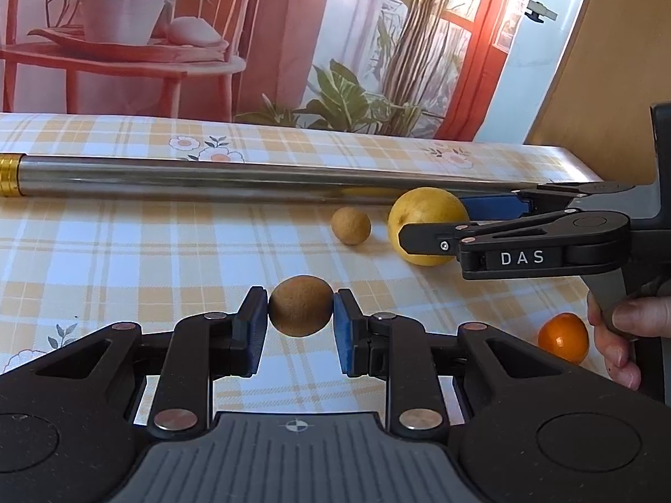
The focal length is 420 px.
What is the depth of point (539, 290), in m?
0.292
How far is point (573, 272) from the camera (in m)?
0.158
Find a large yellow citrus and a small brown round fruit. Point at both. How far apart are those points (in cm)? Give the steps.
Large yellow citrus: at (427, 205), depth ≈ 26.6 cm
Small brown round fruit: at (300, 303), depth ≈ 14.4 cm
Gap in the image plane ≈ 9.1 cm
Depth gap = 26.6 - 14.4 = 12.2 cm
Straight-line distance = √(gap in the image plane² + depth gap²) = √(9.1² + 12.2²) = 15.2 cm
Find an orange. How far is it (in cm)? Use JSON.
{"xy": [563, 335], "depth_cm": 21.7}
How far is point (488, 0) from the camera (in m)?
0.651
